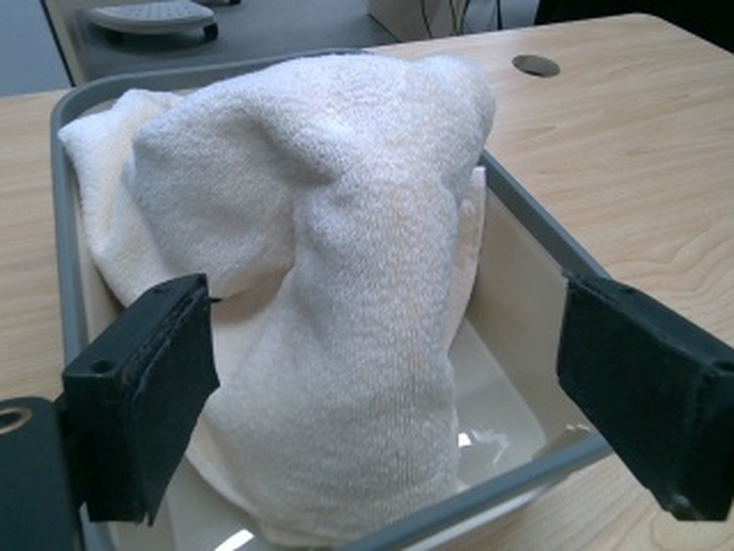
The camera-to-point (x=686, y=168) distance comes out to 0.424 metres.
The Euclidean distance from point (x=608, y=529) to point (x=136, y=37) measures 2.087 metres.
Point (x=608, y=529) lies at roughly 0.224 metres from the camera.
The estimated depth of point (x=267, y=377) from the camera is 0.169 metres.
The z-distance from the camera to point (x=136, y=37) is 1.787 metres.
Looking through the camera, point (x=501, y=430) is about 0.245 metres away.
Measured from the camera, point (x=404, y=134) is 0.157 metres away.
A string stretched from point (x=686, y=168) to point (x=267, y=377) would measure 0.410 metres.
